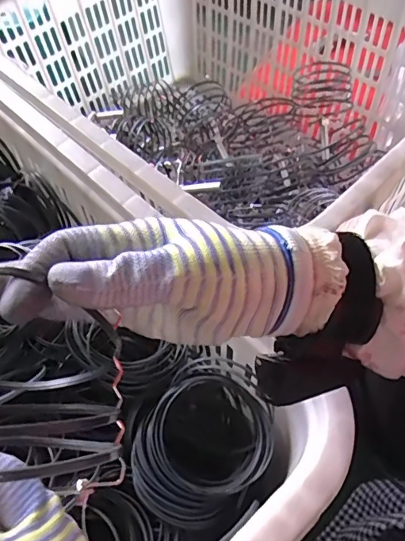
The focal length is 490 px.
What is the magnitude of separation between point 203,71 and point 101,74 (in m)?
0.253

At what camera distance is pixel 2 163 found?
75.4 centimetres

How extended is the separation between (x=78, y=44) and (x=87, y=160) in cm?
59.8

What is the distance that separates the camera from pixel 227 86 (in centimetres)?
120.0

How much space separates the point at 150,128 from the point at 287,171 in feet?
1.014

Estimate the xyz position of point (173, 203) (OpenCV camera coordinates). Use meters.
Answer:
(-0.031, -0.074, 0.541)

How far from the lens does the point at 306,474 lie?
0.362 metres

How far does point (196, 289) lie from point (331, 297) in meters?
0.085

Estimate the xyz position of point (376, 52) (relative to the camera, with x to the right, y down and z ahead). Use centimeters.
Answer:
(31.5, -39.1, 88.3)

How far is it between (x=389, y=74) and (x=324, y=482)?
2.600 feet

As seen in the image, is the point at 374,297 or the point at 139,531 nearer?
the point at 374,297

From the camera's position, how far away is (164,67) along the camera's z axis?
1.228 metres

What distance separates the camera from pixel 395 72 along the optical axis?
0.890 m

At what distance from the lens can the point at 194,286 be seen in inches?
9.11

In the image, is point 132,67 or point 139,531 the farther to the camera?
point 132,67

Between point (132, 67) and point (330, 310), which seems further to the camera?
point (132, 67)

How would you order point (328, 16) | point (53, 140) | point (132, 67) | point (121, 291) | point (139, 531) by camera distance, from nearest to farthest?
point (121, 291)
point (139, 531)
point (53, 140)
point (328, 16)
point (132, 67)

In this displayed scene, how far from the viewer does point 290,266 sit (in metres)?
0.264

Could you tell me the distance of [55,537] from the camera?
0.720 ft

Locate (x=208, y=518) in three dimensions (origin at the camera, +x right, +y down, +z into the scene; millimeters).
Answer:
(7, 240, 468)

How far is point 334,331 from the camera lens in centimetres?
28.9

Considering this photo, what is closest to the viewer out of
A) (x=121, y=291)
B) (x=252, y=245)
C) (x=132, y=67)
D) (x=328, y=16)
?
(x=121, y=291)

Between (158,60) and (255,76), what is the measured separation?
25.0cm
